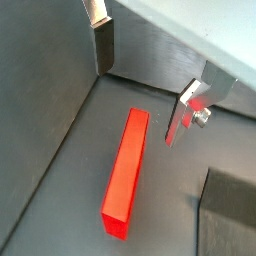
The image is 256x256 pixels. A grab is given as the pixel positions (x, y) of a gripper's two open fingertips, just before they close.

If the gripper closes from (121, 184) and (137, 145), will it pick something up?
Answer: No

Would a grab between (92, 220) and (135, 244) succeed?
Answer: No

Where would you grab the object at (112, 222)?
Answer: [[109, 164], [146, 178]]

